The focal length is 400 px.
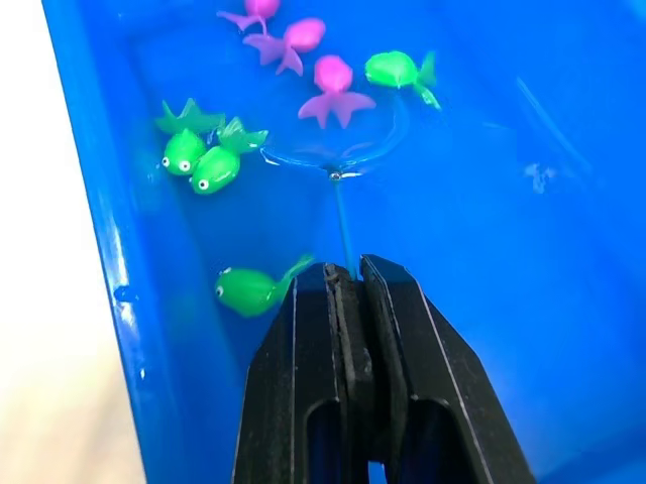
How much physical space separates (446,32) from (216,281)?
0.562 ft

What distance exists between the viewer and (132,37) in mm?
197

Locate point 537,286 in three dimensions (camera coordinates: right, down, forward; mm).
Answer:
(89, 20, 162)

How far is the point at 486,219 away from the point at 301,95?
0.102 meters

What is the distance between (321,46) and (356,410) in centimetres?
18.8

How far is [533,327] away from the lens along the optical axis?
15.5cm

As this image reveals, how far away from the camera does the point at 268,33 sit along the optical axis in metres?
0.204

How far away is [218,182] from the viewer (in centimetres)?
16.5

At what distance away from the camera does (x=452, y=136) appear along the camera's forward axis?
18.7 cm

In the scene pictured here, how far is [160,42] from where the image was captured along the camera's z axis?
20.0 cm

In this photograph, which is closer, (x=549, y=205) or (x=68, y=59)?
(x=68, y=59)

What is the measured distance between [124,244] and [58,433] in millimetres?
95

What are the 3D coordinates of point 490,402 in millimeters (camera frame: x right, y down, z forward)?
(25, 24, 57)

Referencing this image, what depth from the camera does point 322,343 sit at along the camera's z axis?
0.063 metres

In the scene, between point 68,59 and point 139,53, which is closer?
point 68,59

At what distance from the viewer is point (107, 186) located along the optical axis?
0.106m

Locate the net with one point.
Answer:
[339, 161]

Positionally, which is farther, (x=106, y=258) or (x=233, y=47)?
(x=233, y=47)
